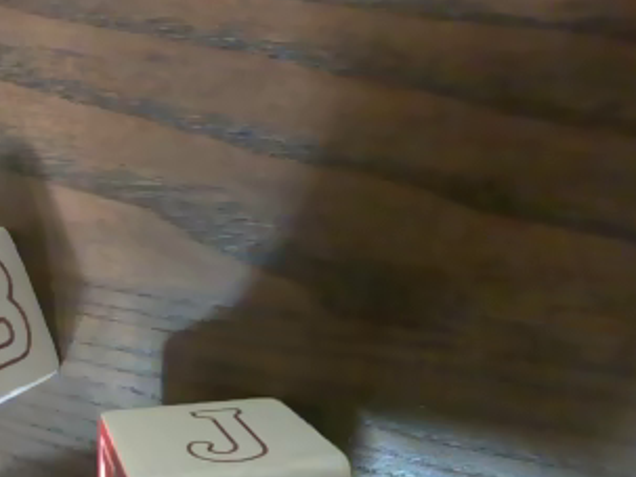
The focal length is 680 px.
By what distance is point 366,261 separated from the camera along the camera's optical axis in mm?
112

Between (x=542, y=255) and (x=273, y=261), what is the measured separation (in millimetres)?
41

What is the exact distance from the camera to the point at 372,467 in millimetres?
114

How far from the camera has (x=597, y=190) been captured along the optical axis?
0.106 metres

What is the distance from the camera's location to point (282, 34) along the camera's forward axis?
0.111m

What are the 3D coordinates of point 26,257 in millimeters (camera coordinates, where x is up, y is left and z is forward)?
(-3, 55, 122)

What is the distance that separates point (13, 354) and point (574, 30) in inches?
3.95

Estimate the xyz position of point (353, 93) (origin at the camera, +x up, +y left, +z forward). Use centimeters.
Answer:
(2.2, -0.5, 11.0)

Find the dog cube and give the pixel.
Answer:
(223, 463)

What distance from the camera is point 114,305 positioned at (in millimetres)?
120

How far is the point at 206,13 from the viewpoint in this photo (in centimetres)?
11.3

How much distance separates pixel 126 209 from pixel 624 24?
81 millimetres

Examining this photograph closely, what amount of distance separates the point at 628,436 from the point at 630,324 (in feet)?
0.056

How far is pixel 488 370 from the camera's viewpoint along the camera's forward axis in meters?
0.110

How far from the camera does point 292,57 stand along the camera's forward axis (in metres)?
0.111
